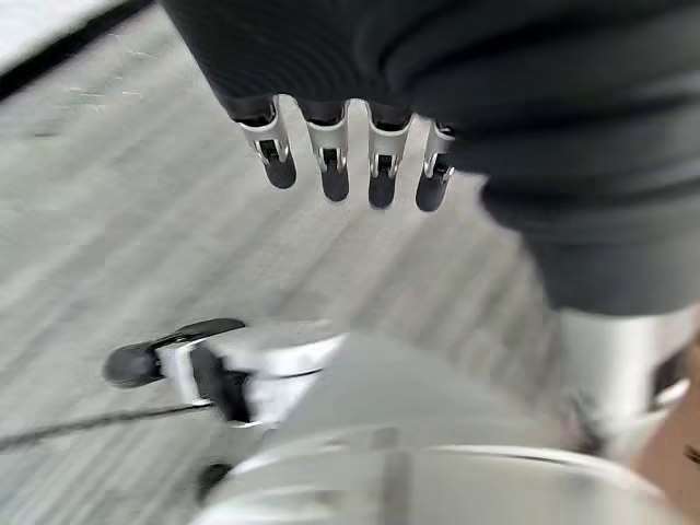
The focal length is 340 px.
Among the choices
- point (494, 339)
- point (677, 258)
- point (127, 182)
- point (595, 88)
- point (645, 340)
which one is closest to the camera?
point (595, 88)

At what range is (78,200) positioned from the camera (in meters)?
0.56

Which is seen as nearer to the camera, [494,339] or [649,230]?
[649,230]

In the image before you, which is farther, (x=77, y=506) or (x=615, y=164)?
(x=77, y=506)

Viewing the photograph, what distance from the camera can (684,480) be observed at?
0.62 metres

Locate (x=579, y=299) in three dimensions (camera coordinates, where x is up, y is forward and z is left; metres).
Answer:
(-0.005, 0.103, -0.066)

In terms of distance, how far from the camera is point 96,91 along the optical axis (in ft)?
1.96

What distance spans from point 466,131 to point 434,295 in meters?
0.60

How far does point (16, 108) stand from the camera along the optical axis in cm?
55.8

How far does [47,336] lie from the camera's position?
509 mm

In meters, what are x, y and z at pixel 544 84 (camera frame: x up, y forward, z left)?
(0.035, 0.061, -0.033)

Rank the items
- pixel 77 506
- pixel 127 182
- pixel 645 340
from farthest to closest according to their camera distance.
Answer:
pixel 127 182, pixel 77 506, pixel 645 340

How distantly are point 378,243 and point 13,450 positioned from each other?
63.6cm

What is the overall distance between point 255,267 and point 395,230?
0.28 metres

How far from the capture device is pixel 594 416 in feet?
0.44

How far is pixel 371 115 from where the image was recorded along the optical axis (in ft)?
0.44

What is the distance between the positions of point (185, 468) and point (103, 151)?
0.53 m

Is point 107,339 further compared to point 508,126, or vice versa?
point 107,339

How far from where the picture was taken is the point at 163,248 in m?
0.57

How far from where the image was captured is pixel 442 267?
2.241 feet

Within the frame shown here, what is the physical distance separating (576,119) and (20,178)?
0.76 metres

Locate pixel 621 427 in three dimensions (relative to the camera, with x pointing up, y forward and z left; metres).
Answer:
(-0.056, 0.132, -0.102)

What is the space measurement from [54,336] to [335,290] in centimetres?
43.3
